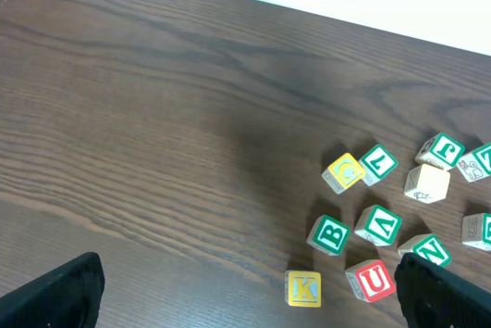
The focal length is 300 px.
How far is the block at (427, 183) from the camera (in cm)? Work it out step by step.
Real span ~ 3.9 cm
Opposite edges: (421, 201), (433, 167)
Span in the image = sqrt((433 - 421)**2 + (201 - 167)**2) = 36 px
Distance from the camera = focal length * real span / span in the image = 300 * 3.9 / 36 = 32.5 cm
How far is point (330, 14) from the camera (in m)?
0.407
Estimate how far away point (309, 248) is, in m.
0.319
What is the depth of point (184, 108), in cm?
36.8
